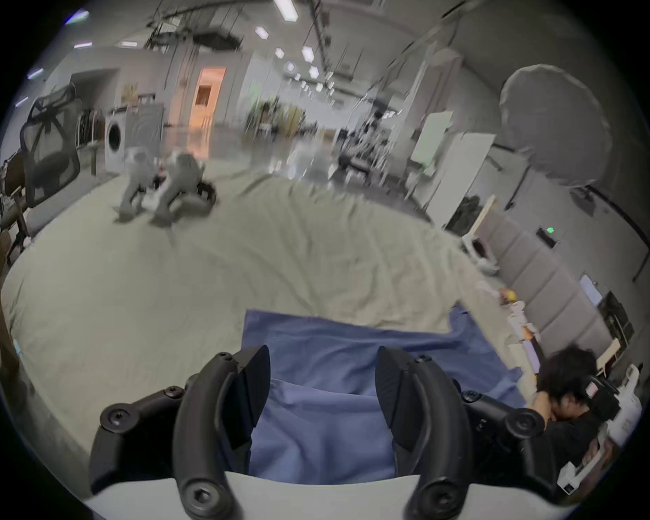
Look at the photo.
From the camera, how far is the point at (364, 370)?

264 millimeters.

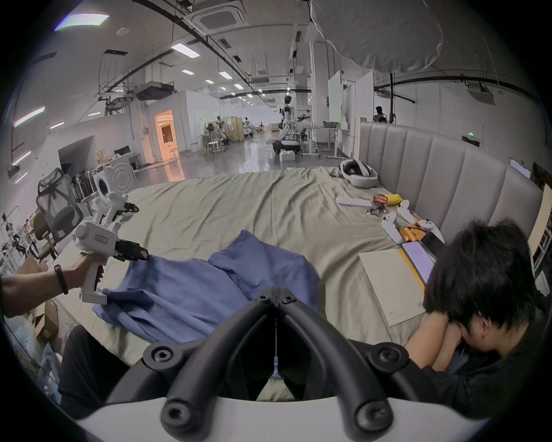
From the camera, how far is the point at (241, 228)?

527 millimeters.

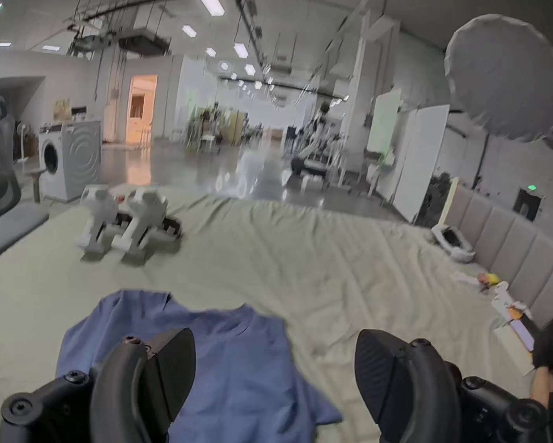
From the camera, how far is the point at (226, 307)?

419 millimeters.

